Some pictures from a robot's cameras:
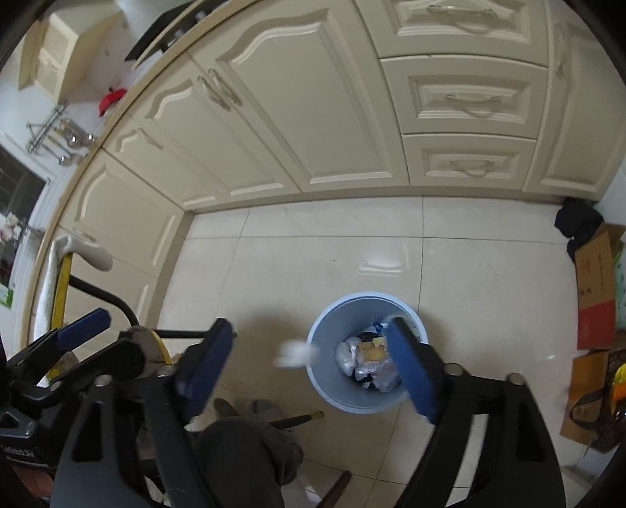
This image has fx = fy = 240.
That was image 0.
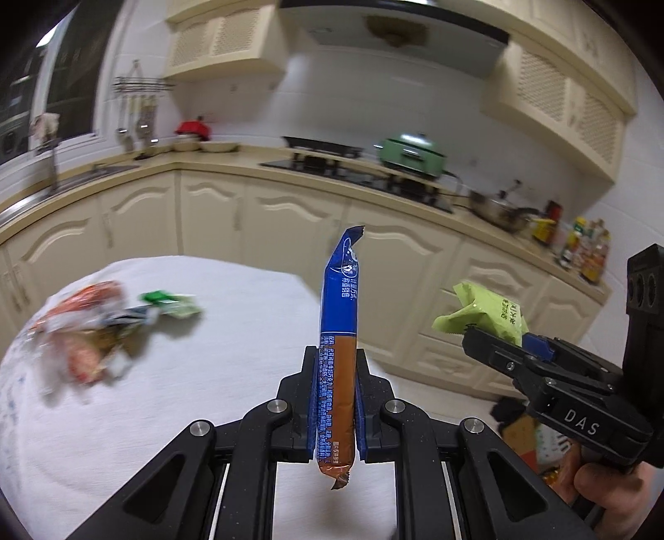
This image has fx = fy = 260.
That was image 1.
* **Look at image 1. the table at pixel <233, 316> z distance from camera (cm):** 38.5
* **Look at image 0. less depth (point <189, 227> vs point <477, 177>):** point <477, 177>
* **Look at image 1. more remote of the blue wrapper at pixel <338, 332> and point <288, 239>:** point <288, 239>
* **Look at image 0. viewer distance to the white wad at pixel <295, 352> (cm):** 76.9
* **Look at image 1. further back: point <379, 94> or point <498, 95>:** point <379, 94>
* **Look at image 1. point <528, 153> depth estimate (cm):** 109.6
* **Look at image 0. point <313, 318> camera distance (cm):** 79.6
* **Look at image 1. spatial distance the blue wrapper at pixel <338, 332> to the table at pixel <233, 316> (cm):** 32.5
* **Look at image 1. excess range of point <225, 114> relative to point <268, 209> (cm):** 30.6
